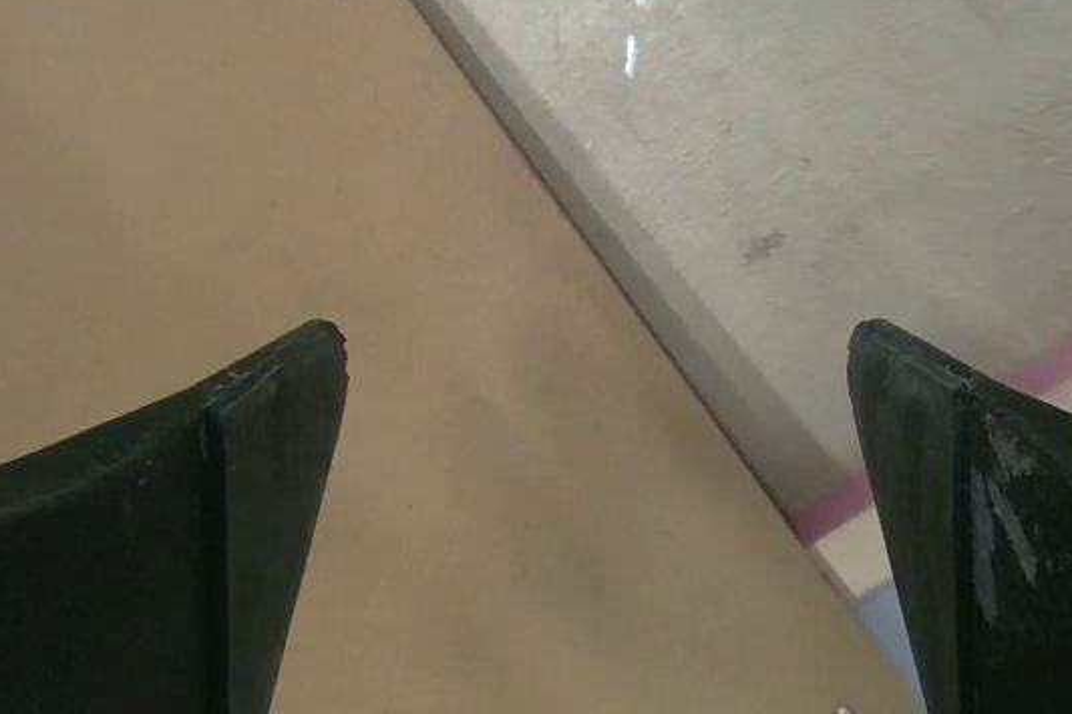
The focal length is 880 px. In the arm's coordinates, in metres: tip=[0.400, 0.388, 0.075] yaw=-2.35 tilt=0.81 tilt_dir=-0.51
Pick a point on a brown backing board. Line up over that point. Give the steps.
Brown backing board: at (141, 145)
Where the gripper would land: (665, 281)
Offset right in the picture: about -0.143 m
Offset up in the picture: about 0.032 m
Picture right, in the arm's axes = (cos(yaw), sin(yaw)) = (cos(-2.35), sin(-2.35)) = (-0.703, -0.711)
Picture up, in the arm's axes = (-sin(yaw), cos(yaw)) = (0.711, -0.703)
Move = offset right * picture right + offset up * picture up = -0.143 * (-0.703, -0.711) + 0.032 * (0.711, -0.703) = (0.123, 0.079) m
Target = tip + move = (0.400, 0.388) + (0.123, 0.079) = (0.523, 0.467) m
Distance to move = sqrt(0.123^2 + 0.079^2) = 0.146 m
Lined up before the move (within 0.02 m)? 0.146 >= 0.02, so no
